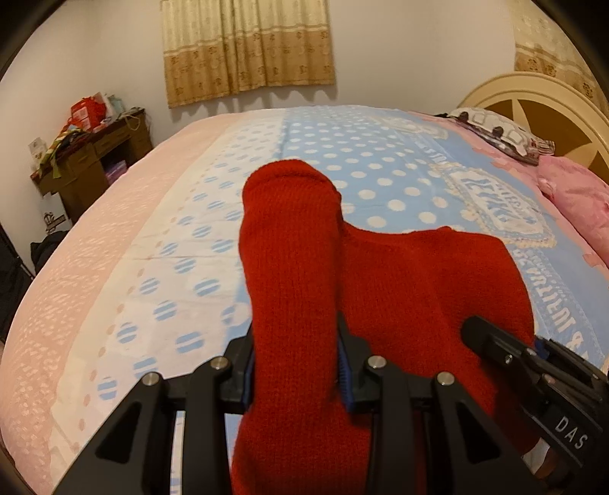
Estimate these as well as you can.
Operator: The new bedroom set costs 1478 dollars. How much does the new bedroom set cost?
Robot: 1478 dollars
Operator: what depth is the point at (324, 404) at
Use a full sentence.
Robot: The estimated depth of the point at (324, 404) from the camera is 0.075 m.
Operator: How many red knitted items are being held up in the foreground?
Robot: One
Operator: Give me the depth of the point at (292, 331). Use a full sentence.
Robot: Along the camera's viewing axis, the point at (292, 331) is 0.088 m out.
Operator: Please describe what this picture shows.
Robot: A black gripper holds up a red knitted item in front of a large bed with a blue, white and pink patterned sheet, with a wooden desk and patterned curtains in the background.
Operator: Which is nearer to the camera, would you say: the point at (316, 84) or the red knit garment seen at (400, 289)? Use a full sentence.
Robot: Between the point at (316, 84) and the red knit garment seen at (400, 289), the lens is nearest to the red knit garment seen at (400, 289).
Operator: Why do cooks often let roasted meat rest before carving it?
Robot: Resting helps the meat keep its juices when it is cut.
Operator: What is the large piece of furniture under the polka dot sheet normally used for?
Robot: Sleeping on
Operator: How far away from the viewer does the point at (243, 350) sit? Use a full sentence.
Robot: Relative to the camera, the point at (243, 350) sits at a depth of 0.085 m.
